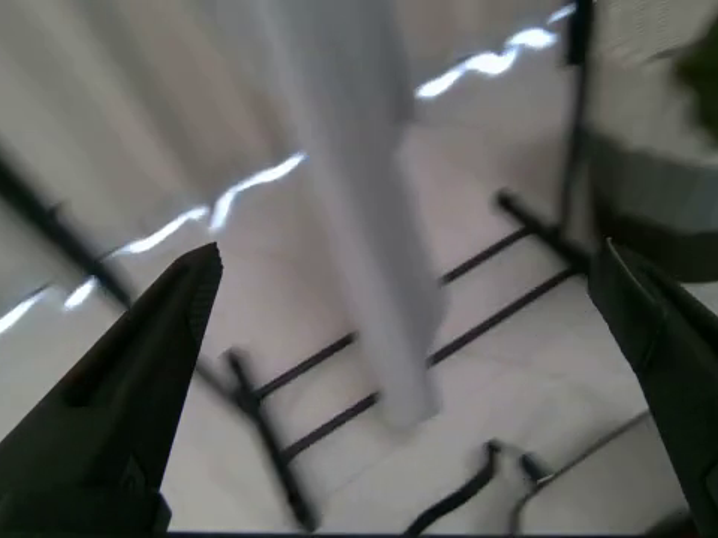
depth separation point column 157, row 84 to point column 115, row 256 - 8.0 in
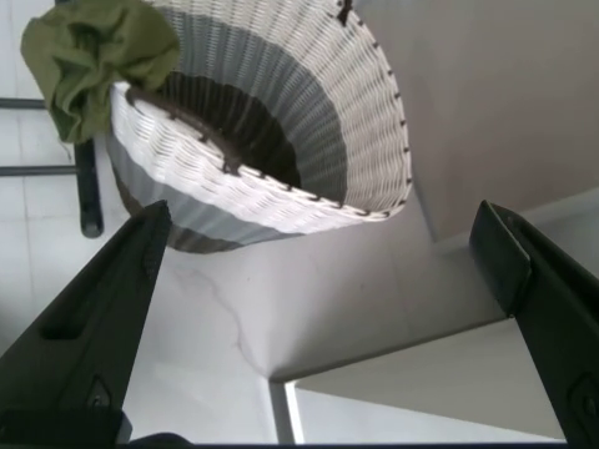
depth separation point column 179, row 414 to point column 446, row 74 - 12.6 in
